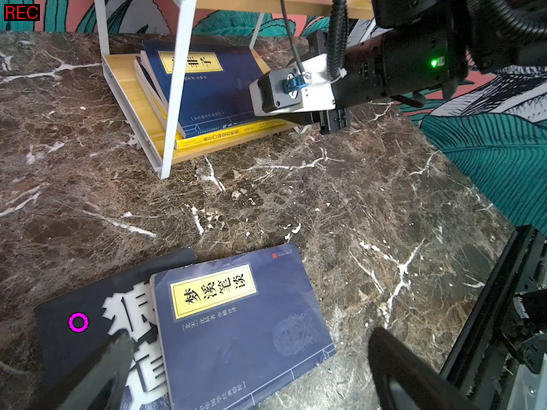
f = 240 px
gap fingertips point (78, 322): 7.8 inches
